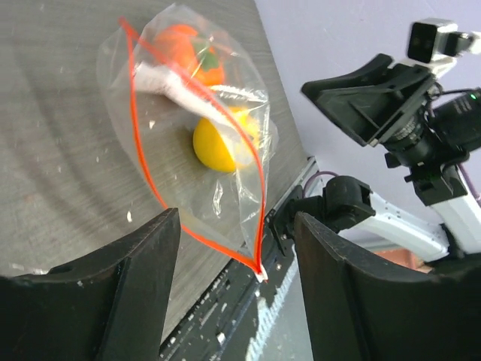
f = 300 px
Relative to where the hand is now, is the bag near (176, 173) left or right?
left
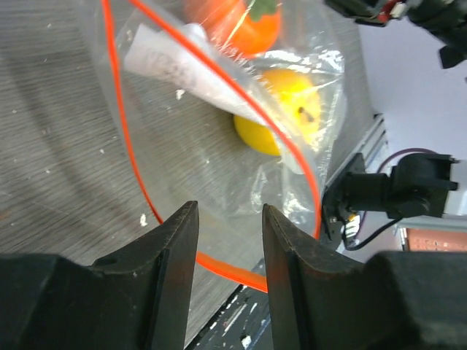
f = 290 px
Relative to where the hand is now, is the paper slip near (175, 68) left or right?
left
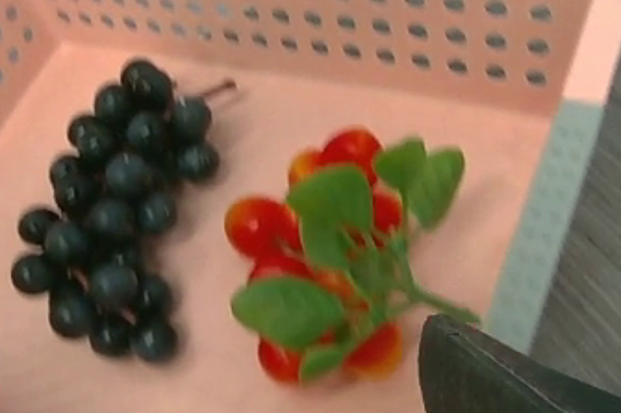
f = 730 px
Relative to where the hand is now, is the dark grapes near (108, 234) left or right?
left
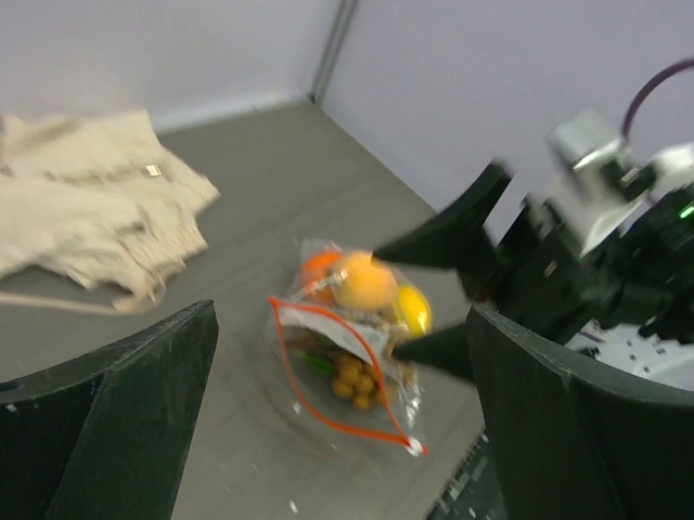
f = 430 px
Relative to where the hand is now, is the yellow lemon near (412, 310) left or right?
right
